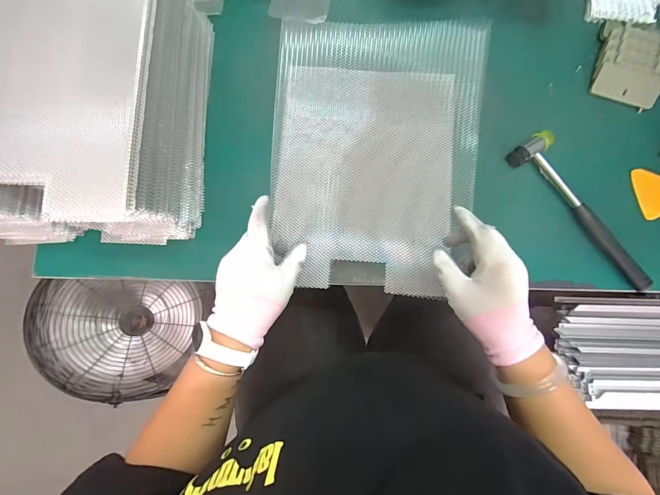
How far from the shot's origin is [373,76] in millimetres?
404

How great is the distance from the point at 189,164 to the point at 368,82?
262 mm

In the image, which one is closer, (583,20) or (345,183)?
(345,183)

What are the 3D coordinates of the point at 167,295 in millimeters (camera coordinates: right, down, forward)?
(-465, 138, 923)

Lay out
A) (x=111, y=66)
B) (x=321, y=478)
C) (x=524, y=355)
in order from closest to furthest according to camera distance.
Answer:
(x=321, y=478)
(x=524, y=355)
(x=111, y=66)

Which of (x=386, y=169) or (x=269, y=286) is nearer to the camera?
(x=269, y=286)

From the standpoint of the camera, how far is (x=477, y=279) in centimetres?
34.1

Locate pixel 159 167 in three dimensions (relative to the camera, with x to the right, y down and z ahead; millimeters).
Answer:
(-201, -94, 382)

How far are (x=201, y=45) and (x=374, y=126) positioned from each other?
29.6cm

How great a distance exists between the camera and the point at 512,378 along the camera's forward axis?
349mm

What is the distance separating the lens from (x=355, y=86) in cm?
40.8

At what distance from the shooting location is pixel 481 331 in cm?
34.5

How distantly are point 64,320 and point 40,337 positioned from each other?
0.063 meters

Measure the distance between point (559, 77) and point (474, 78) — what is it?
0.688 feet

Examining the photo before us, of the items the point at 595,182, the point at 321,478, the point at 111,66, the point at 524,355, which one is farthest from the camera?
the point at 595,182

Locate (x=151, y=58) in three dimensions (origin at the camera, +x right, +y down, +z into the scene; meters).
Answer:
(-0.200, -0.212, 0.362)

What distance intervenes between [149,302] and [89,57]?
2.193ft

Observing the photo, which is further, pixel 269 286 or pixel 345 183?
pixel 345 183

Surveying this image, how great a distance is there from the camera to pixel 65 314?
793mm

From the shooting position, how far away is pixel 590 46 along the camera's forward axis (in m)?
0.473

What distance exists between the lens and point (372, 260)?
0.441 metres

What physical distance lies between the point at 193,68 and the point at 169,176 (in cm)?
17.7

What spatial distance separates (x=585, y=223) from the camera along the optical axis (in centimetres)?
43.6
